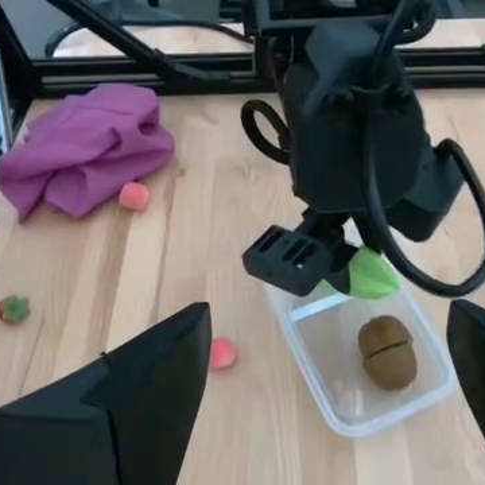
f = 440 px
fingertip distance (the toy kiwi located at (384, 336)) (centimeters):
29
